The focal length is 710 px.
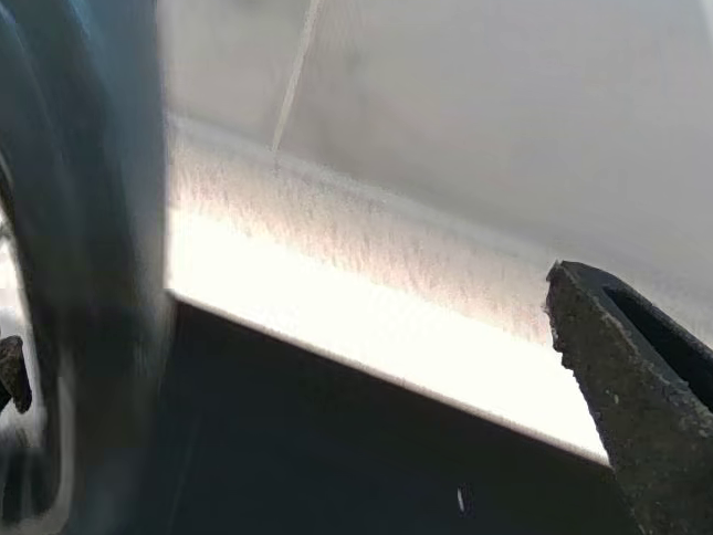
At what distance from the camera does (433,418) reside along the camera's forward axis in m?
0.274

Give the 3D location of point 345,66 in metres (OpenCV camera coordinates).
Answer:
(-0.006, -0.080, 0.295)

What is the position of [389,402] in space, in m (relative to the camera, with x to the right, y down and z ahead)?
(0.011, 0.051, 0.271)

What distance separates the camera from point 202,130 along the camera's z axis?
30.6 cm

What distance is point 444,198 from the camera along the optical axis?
313 mm

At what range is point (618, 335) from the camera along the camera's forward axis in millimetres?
103

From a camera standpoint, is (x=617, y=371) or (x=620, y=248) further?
(x=620, y=248)

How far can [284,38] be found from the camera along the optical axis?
28.9 cm

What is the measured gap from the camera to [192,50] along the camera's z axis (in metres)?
0.293

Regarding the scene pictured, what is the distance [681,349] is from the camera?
100 mm

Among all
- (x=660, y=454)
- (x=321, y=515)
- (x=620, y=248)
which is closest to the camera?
(x=660, y=454)

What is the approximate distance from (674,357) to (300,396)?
17.5 centimetres

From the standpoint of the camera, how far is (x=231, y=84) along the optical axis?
30.0 cm

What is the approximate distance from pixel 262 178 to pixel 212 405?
0.109m

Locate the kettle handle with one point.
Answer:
[94,249]

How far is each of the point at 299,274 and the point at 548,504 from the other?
5.05 inches

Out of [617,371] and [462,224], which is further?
[462,224]

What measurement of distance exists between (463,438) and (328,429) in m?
0.053
